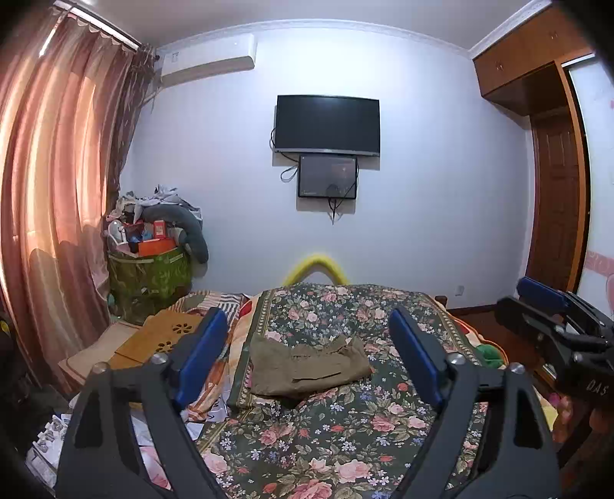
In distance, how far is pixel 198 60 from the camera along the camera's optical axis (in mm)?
1297

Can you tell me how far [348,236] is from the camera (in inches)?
67.41

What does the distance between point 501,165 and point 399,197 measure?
1.189 meters

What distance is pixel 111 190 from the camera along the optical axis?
1382 millimetres

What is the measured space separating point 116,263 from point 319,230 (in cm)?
154.3

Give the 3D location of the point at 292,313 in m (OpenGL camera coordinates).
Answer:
(-0.058, -0.249, -0.870)

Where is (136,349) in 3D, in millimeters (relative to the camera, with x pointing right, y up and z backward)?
(-585, -347, -589)

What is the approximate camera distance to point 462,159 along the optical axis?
1.557 meters

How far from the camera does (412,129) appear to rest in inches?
60.11

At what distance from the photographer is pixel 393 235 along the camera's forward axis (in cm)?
170.2

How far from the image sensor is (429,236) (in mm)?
1699

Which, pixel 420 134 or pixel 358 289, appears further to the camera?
pixel 420 134

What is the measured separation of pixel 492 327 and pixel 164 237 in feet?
9.010

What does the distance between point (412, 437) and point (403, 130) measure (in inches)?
72.00

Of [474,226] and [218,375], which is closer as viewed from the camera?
[218,375]

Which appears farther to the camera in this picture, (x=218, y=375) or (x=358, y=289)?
(x=358, y=289)

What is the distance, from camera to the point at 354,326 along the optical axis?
32.86 inches

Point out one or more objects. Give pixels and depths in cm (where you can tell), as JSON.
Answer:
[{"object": "flowered bedspread", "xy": [338, 433], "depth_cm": 33.2}, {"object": "TV", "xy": [328, 125], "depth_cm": 147.7}, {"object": "pink curtains", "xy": [57, 172]}, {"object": "wooden wardrobe", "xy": [553, 153]}]
